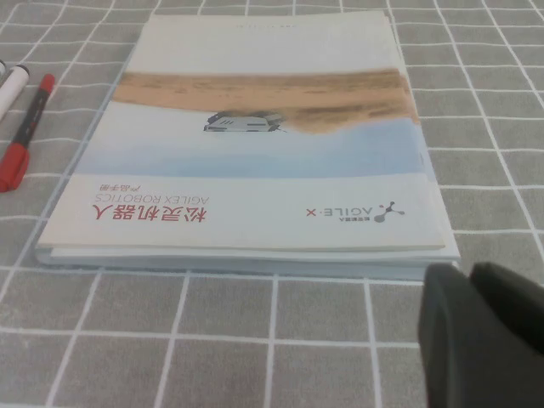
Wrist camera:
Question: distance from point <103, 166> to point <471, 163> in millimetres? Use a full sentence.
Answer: As the crow flies, point <103, 166> to point <471, 163> is 235 mm.

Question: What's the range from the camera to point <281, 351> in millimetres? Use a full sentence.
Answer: Point <281, 351> appears at a camera distance of 241 mm.

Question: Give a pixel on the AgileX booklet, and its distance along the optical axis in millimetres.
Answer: <256, 137>, 337 mm

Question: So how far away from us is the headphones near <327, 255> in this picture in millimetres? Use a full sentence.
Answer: The camera can't see the headphones from here.

